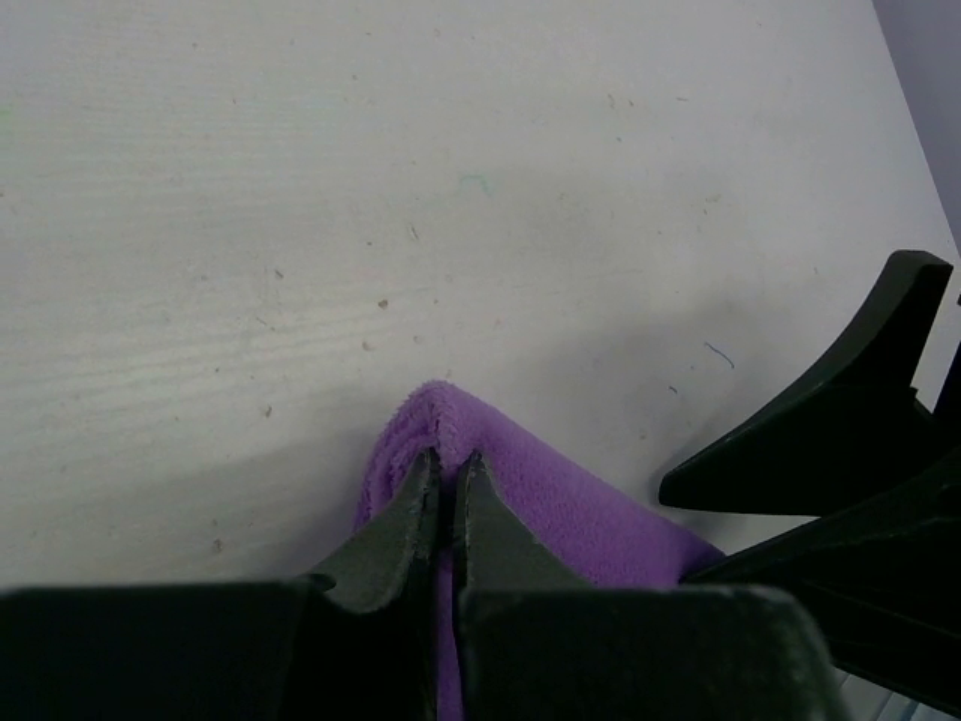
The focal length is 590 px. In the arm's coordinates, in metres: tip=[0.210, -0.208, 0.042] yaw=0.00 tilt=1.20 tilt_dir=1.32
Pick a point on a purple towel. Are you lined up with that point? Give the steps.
Purple towel: pixel (616, 541)
Where the gripper would land if it went straight down: (397, 473)
Error right in the picture: about 0.053 m
Error up in the picture: about -0.019 m
Picture right, in the arm's axes = (cos(yaw), sin(yaw)) = (cos(0.00), sin(0.00)) = (1.000, 0.000)
Picture up, in the arm's axes = (-sin(yaw), cos(yaw)) = (0.000, 1.000)
Move = error right * picture right + error up * picture up = 0.053 * (1.000, 0.000) + (-0.019) * (0.000, 1.000) = (0.053, -0.019) m
Target = tip + move = (0.210, -0.208) + (0.053, -0.019) = (0.263, -0.227) m
Length of the move = sqrt(0.053^2 + (-0.019)^2) = 0.056 m
Lined up (within 0.02 m)? 0.056 >= 0.02, so no
